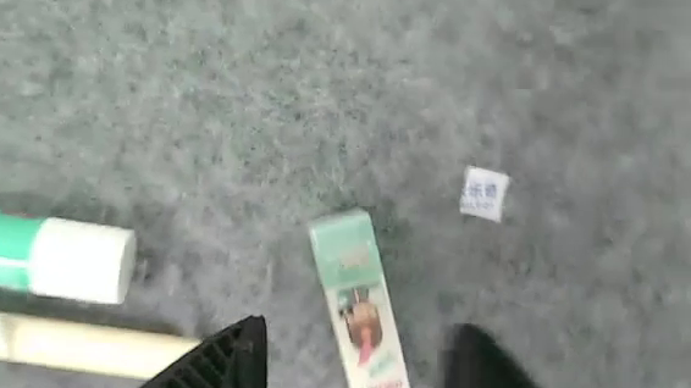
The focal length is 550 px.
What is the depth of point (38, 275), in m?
0.142
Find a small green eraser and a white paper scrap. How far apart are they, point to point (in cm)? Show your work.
Small green eraser: at (363, 320), depth ≈ 16.0 cm
White paper scrap: at (482, 193), depth ≈ 16.6 cm
Gap across the image ≈ 5.2 cm
Depth gap = 16.6 - 16.0 = 0.6 cm
Straight-line distance = √(gap across the image² + depth gap²) = √(5.2² + 0.6²) = 5.2 cm
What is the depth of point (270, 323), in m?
0.168
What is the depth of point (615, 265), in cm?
17.2
